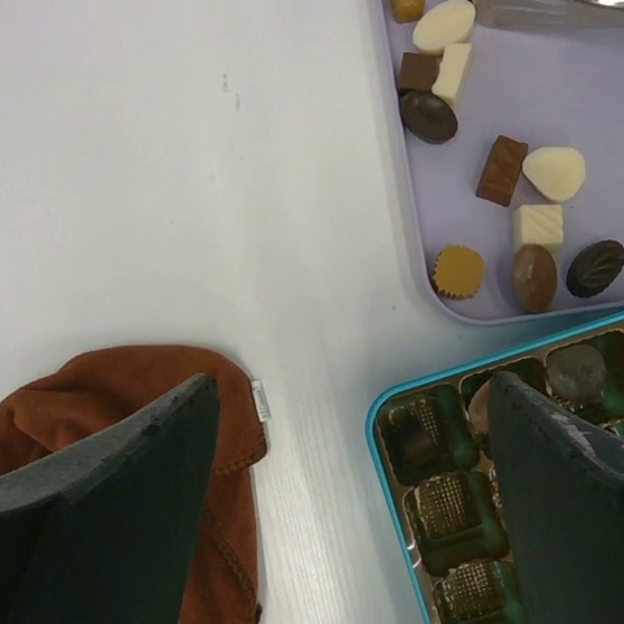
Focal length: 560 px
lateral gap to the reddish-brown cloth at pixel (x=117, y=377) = 0.135 m to the left.
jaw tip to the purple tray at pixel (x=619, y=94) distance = 0.287 m.
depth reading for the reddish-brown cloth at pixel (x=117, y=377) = 0.320 m.
